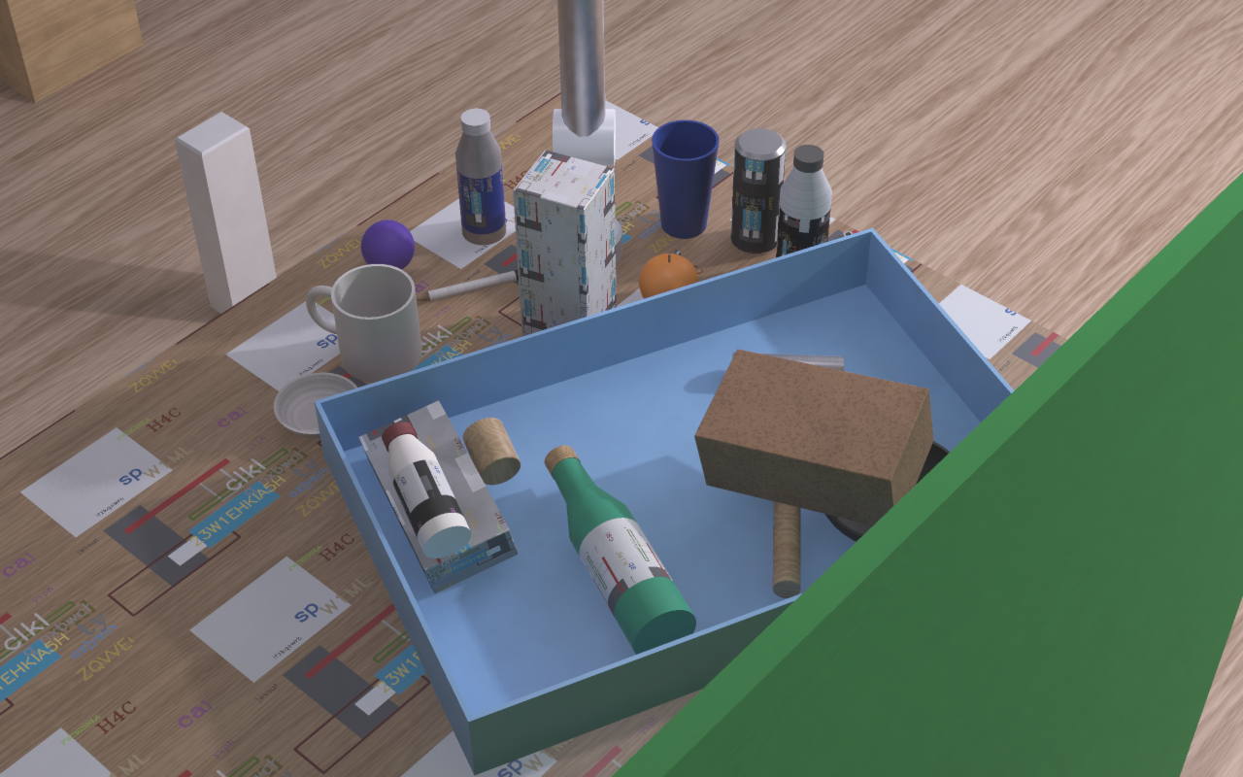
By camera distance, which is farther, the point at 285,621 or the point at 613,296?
the point at 613,296

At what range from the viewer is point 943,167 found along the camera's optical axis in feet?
11.897

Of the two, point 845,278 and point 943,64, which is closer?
point 845,278

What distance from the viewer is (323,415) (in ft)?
5.719

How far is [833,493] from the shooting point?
1.664 metres

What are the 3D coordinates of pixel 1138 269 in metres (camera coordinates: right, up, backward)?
(0.938, 0.216, -3.407)

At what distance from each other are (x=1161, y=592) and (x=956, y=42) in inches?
96.63

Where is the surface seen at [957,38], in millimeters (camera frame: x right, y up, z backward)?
(704, 735, -3940)

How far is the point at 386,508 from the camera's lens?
175.6cm

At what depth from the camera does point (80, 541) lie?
173.4cm

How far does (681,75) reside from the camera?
385.4 centimetres

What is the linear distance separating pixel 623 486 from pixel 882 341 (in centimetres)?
33.0

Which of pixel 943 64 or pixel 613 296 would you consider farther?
pixel 943 64

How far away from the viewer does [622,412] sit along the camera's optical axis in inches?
72.61

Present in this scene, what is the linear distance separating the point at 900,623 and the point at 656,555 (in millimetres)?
534

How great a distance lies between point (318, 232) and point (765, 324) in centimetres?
173.9

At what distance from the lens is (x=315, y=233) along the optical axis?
350.0 cm
